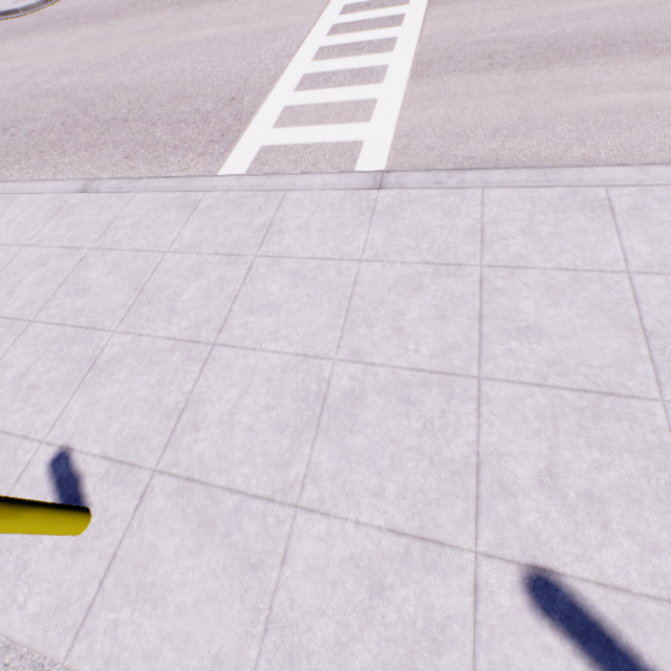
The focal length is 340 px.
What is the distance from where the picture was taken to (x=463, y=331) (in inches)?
119

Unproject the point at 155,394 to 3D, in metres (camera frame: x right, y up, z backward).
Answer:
(-1.74, -0.57, -3.25)

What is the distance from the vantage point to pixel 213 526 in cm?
252

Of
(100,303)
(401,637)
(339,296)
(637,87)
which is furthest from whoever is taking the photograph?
(637,87)

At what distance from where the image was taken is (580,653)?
72.9 inches

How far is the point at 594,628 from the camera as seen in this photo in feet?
6.22

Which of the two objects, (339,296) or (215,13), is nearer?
(339,296)

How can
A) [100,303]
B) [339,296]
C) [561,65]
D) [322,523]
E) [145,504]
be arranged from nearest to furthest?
[322,523] < [145,504] < [339,296] < [100,303] < [561,65]

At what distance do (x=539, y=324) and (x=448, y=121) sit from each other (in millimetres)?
4144

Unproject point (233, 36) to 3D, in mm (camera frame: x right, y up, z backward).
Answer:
(-2945, 8622, -9664)

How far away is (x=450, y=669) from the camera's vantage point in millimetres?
1907

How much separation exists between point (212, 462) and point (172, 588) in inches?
33.4

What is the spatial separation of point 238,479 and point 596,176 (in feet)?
15.8

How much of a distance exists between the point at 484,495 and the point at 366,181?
382cm

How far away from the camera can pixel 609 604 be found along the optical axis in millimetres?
1936

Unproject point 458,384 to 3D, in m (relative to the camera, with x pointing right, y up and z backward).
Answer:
(1.02, -0.40, -2.78)

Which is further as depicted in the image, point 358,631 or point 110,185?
point 110,185

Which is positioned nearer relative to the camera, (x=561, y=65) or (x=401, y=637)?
(x=401, y=637)

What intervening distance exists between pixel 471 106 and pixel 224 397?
19.4ft

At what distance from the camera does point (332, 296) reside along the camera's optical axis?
11.5 ft

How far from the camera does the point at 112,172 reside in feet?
21.2

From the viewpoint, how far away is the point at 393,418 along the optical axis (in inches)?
107

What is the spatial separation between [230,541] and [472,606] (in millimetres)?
1658
